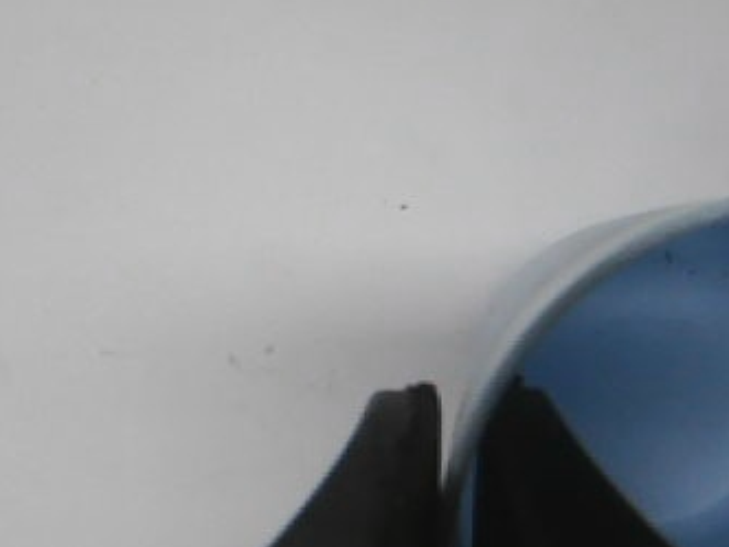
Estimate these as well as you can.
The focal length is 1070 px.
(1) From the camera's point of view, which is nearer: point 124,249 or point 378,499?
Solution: Comparing point 124,249 and point 378,499, the smaller distance from the camera belongs to point 378,499.
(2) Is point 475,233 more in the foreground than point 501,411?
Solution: No.
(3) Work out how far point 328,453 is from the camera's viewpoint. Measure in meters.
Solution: The camera sees point 328,453 at a depth of 0.195m.
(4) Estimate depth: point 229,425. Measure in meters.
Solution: The camera's distance to point 229,425 comes out to 0.197m.
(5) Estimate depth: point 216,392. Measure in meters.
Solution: The depth of point 216,392 is 0.197m.
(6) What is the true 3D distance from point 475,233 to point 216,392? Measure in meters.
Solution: Measured point to point, point 475,233 and point 216,392 are 0.055m apart.
